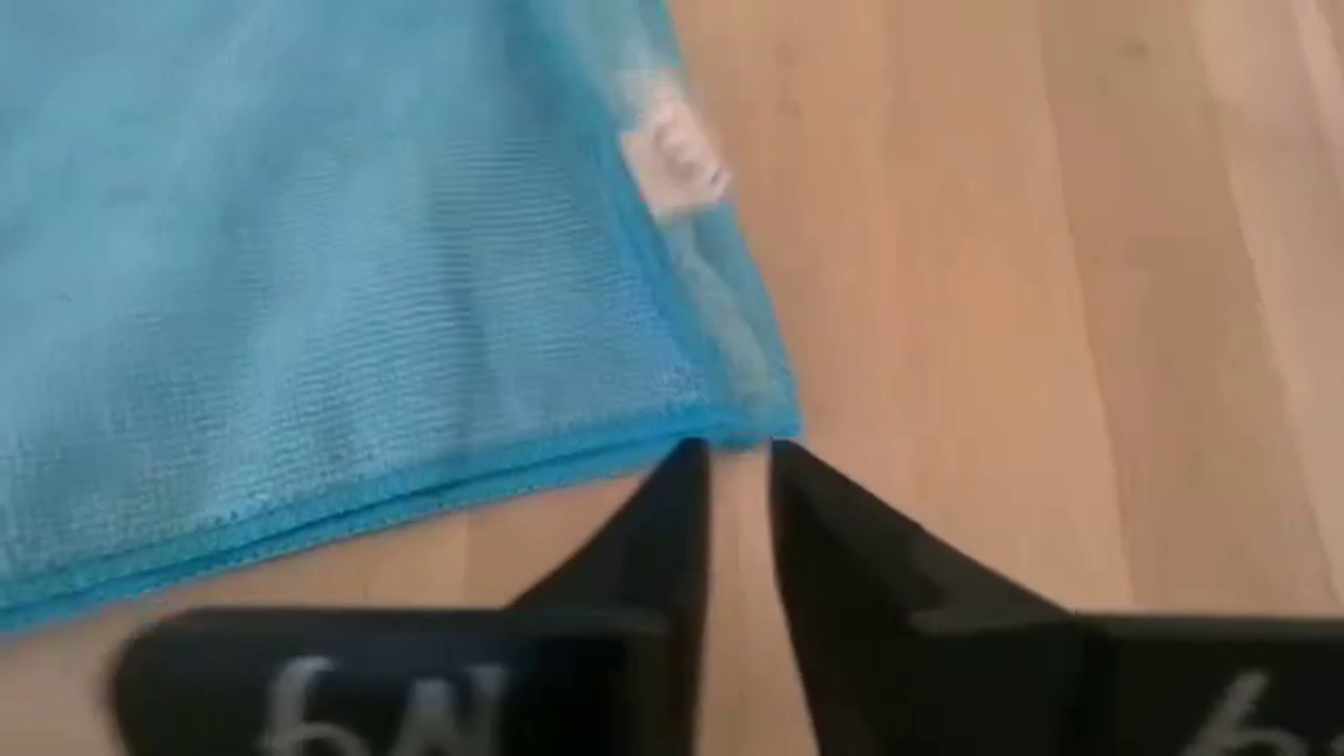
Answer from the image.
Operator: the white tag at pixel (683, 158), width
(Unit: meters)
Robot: About 0.023 m.
